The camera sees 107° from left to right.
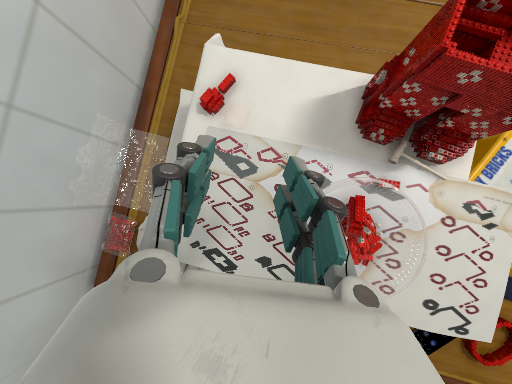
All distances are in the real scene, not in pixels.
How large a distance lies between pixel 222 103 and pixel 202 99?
0.032 metres

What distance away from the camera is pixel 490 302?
11.19 inches

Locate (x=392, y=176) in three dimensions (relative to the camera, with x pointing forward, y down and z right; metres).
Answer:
(0.290, -0.024, 0.208)

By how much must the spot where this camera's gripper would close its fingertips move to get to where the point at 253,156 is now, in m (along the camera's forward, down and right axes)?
(0.159, -0.051, 0.003)

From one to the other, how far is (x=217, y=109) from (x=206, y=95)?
2.5 centimetres

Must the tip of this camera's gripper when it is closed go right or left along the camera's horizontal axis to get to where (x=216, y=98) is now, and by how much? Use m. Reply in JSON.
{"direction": "left", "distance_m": 0.055}

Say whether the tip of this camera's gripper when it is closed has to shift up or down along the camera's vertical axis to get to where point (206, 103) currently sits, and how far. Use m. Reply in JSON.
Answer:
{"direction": "up", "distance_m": 0.130}

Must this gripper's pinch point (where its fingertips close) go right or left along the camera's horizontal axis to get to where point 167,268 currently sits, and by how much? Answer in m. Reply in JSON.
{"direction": "left", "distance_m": 0.016}

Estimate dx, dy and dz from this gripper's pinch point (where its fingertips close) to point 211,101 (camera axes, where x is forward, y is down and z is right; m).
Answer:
(0.149, -0.135, -0.063)

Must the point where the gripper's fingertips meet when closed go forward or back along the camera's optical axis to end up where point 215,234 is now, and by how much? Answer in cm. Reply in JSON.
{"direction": "forward", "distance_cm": 15.9}

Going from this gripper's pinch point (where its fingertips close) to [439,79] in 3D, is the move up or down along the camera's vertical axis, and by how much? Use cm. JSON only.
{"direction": "up", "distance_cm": 10.0}

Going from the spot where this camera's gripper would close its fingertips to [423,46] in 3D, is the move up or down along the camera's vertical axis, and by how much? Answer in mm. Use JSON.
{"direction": "up", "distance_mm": 136}

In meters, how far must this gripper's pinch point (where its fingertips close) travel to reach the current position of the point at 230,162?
0.170

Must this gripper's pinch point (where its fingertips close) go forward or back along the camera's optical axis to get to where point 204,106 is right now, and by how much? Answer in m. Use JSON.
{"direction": "forward", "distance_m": 0.151}

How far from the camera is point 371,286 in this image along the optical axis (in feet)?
0.202

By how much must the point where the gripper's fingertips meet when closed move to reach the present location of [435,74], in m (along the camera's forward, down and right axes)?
(0.029, -0.103, 0.174)

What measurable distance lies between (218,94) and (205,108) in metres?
0.030

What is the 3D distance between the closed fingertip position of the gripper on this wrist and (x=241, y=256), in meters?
0.189

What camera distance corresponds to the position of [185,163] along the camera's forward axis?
0.102 meters

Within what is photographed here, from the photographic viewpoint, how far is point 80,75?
443 millimetres
